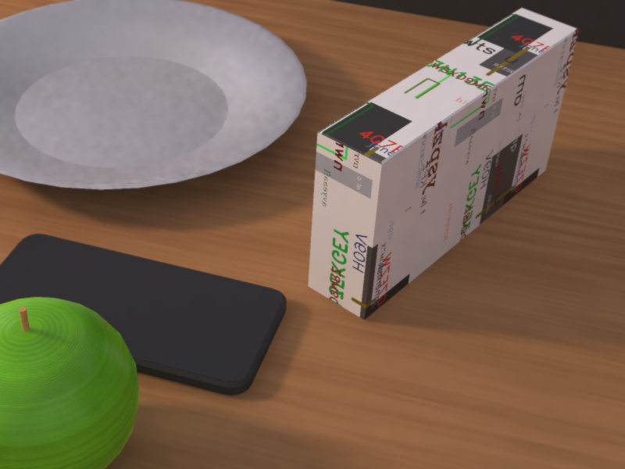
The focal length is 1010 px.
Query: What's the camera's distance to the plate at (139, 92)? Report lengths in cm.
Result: I'd estimate 64.1 cm.
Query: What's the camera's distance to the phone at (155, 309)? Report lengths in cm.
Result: I'd estimate 48.0 cm.
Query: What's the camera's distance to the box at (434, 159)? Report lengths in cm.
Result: I'd estimate 47.3 cm.
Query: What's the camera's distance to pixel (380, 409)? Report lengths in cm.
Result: I'd estimate 44.9 cm.
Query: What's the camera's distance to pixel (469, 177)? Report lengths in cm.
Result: I'd estimate 51.5 cm.
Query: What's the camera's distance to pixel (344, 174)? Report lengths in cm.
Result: I'd estimate 45.2 cm.
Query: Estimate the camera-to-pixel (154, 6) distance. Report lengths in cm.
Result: Roughly 69.7 cm from the viewpoint.
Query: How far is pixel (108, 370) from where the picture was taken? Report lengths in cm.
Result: About 37.8 cm.
